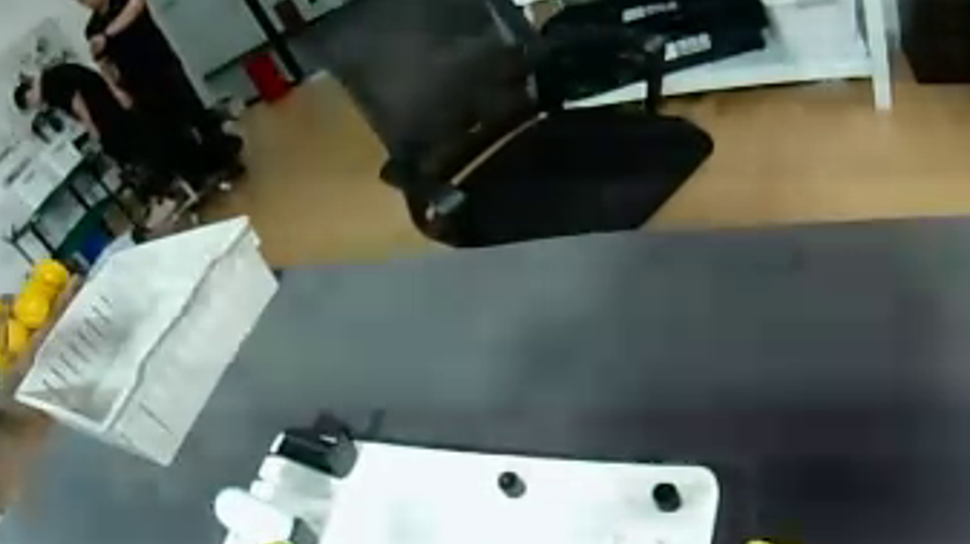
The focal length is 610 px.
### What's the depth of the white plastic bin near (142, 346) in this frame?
62.2 cm from the camera.

